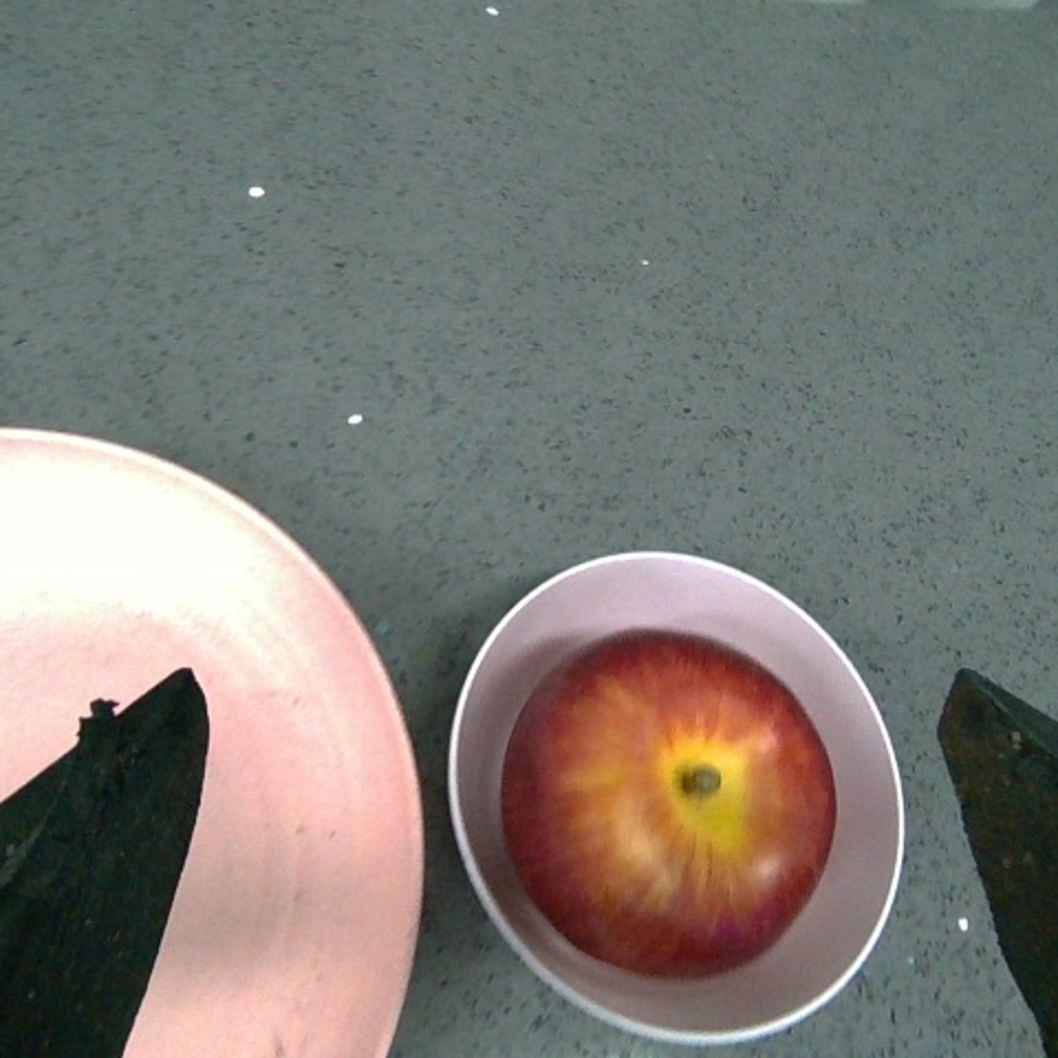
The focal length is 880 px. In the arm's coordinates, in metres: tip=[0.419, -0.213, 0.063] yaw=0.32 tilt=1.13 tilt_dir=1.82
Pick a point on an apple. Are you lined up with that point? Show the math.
Apple: at (668, 803)
Where the gripper would land, going straight down: (428, 928)
Error right in the picture ≈ 0.048 m
Error up in the picture ≈ 0.020 m
Picture right, in the arm's axes = (cos(yaw), sin(yaw)) = (cos(0.32), sin(0.32)) = (0.949, 0.315)
Picture up, in the arm's axes = (-sin(yaw), cos(yaw)) = (-0.315, 0.949)
Move = error right · picture right + error up · picture up = 0.048 · (0.949, 0.315) + 0.020 · (-0.315, 0.949) = (0.039, 0.034) m
New position = tip + move = (0.419, -0.213) + (0.039, 0.034) = (0.458, -0.179) m
Distance to move = √(0.039² + 0.034²) = 0.052 m
Lined up (within 0.02 m)? 0.052 ≥ 0.02, so no
